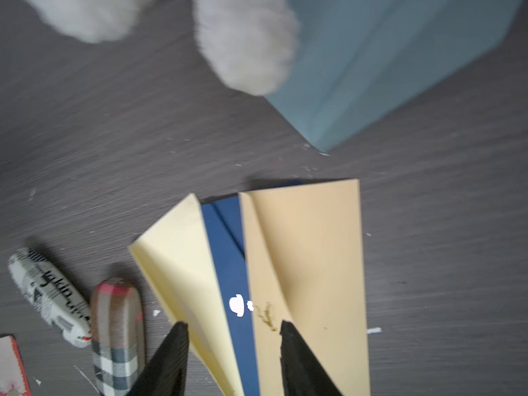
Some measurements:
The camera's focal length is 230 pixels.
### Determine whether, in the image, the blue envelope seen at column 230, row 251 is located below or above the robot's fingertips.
above

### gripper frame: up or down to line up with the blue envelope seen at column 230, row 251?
down

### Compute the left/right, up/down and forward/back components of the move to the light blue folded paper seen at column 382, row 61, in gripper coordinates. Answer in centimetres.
right: 12.2 cm; up: 10.2 cm; forward: 16.3 cm

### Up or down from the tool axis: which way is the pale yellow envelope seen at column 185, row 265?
down

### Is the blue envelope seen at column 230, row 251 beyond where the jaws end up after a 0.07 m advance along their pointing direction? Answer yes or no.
yes

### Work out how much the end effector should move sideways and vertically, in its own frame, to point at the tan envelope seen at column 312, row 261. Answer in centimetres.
right: 7.2 cm; down: 6.2 cm

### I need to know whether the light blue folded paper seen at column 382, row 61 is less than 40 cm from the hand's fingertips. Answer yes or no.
yes

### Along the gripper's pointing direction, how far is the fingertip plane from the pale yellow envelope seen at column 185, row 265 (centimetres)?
14.6 cm

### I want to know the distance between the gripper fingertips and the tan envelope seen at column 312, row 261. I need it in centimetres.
15.0 cm

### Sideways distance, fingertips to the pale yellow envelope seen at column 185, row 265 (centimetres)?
left: 6.4 cm

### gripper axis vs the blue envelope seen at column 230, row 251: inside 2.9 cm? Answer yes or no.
no

